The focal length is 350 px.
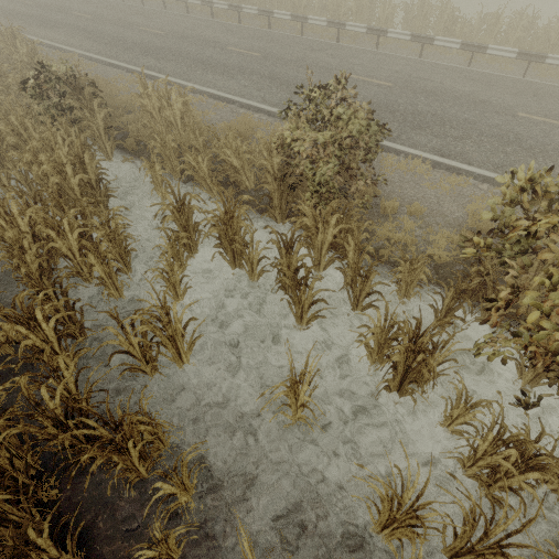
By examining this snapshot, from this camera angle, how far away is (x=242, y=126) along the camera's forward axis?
930cm

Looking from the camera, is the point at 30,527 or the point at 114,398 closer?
the point at 30,527

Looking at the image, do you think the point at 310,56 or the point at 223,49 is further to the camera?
the point at 223,49

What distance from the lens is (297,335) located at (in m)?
6.15

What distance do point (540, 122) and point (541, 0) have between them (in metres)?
24.8

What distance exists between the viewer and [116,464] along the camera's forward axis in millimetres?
4002

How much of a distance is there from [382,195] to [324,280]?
2.74 metres

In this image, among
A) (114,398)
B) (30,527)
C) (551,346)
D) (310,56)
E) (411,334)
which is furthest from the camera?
(310,56)

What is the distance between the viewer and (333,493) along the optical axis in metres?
4.54

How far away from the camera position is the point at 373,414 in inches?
205

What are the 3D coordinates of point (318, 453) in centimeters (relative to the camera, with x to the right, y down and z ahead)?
(54, 238, 487)

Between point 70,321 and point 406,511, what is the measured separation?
17.1 feet

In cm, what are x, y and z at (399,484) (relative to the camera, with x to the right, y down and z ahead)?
(157, 266, 457)

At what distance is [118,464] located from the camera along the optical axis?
4041mm

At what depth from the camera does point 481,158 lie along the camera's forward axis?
867 centimetres

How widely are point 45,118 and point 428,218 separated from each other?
914cm

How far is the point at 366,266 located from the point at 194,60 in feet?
40.3

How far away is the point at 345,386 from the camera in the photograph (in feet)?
18.0

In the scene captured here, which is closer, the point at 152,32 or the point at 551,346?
the point at 551,346

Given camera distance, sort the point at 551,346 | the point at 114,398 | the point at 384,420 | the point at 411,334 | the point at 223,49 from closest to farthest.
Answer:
the point at 551,346, the point at 411,334, the point at 384,420, the point at 114,398, the point at 223,49

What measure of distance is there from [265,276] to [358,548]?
4.52 metres

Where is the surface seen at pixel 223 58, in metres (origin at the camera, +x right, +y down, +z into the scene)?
(-2.22, -8.88, 14.11)

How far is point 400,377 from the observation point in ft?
16.1
